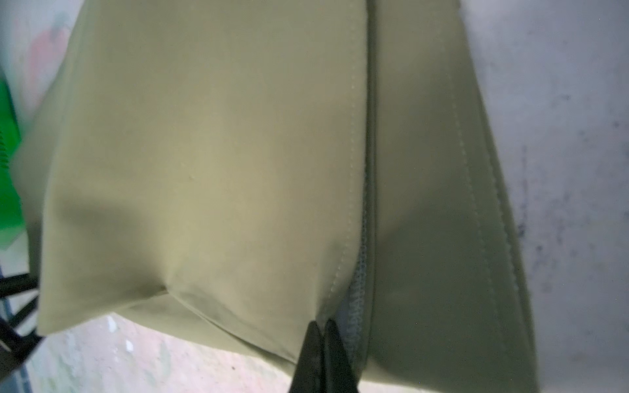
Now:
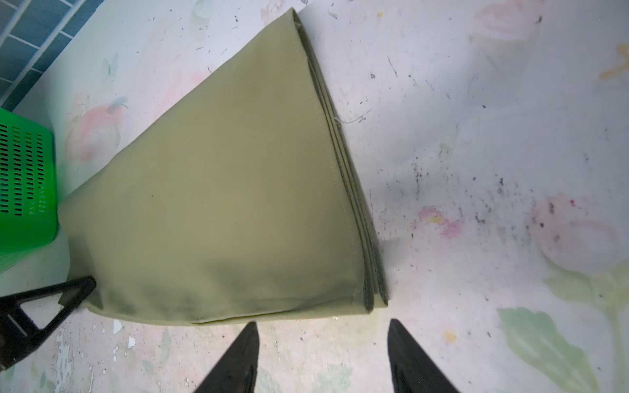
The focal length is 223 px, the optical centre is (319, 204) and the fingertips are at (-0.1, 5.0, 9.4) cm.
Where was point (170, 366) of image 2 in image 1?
[173, 384]
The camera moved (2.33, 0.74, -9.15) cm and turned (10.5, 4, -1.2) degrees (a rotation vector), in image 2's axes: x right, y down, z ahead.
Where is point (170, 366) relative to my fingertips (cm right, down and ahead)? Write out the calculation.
Same point in image 1: (173, 384)
Lens distortion: small
Without the rotation = (173, 384) rotated by (-10.5, -4, 1.2) degrees = (111, 474)
Parallax in y = 474 - 366 = 108 px
Pixels from centre = 474 - 204 = 270 px
Depth = (focal length · move down - pixels from centre · move ahead) / parallax = (223 · 0.74 - 270 · (-9.15)) / 108 = (165.02 - (-2470.5)) / 108 = 2635.52 / 108 = 24.4 cm
Right of the camera ≈ -16.5 cm
Down from the camera ≈ 16.6 cm
Offset = (right, down, depth) - fingertips = (-16.5, 16.6, 24.4) - (-0.1, 5.0, 9.4) = (-16.4, 11.6, 15.0) cm
Would the fingertips close on that exact spot? no
